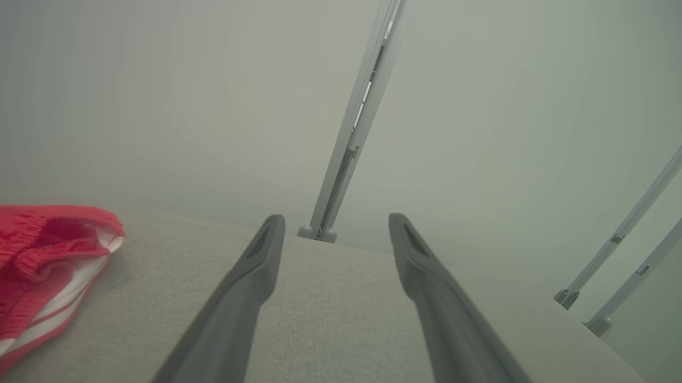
Q1. Compute the depth of point <431, 127> in camera coordinates. Give it in centimeters.
A1. 68.6

Q2. How far is it from point <398, 357> over to point <359, 240> (centimeters)?
A2. 53.8

Q3. Camera distance of point <62, 364> (centimeters)?
A3. 18.8

Q4. What distance separates point <559, 306> from the camera (centimeters)?
A4. 56.0

Q5. Depth of point <359, 240> from the viewer (centimeters)?
A5. 82.8

Q6. Distance from camera to point <360, 130>: does it exceed 30 centimetres? (Y/N)
A6. Y

Q7. What's the range from the camera to point <204, 282> (centimeters)?
A7. 30.6

